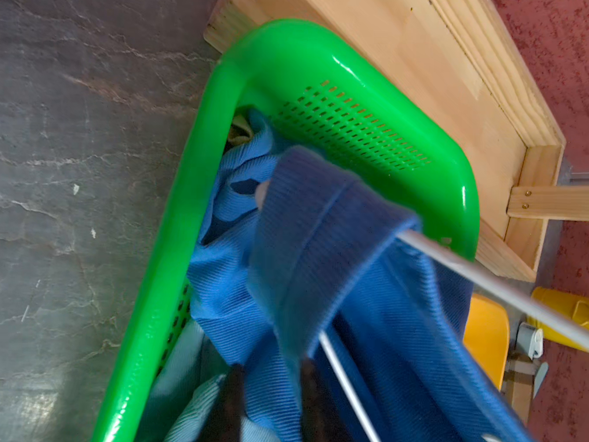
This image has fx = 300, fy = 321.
Question: For this image, determine the depth of point (x=79, y=385). A rough figure will do. Don't use digits.
Answer: One hundred ninety-four millimetres.

Question: Let me know the depth of point (x=107, y=33). A rough figure will do. Don't use digits.
Answer: One hundred eighty-five millimetres.

Question: Report the depth value at point (x=568, y=286). A rough figure will do. Don't use digits.
Answer: Seven hundred thirteen millimetres.

Question: Compared to point (x=113, y=417), how much farther from the lens is point (x=183, y=369)? A rough figure will do. Don't use digits.
Answer: Eighty-three millimetres.

Question: Hey, which is nearer the camera, point (x=369, y=1) or point (x=82, y=372)?
Answer: Point (x=82, y=372).

Question: Could you tell me how far apart point (x=369, y=1) and point (x=568, y=286) really are? A rough figure will do. Don't use digits.
Answer: Seven hundred forty-nine millimetres.

